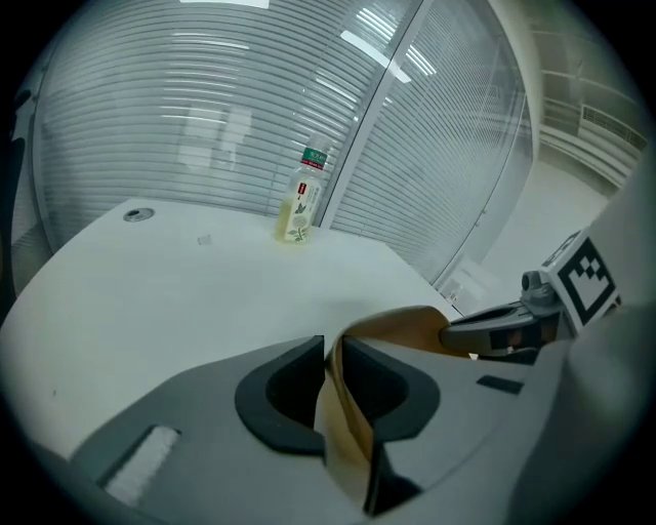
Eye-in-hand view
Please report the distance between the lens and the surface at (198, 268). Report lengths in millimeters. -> 162 mm
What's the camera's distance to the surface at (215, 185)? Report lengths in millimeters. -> 291 mm
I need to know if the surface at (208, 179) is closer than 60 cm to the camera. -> yes
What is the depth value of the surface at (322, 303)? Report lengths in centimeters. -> 20.6 cm
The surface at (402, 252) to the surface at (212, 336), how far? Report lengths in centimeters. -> 74.1 cm
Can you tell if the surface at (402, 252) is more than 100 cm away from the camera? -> no
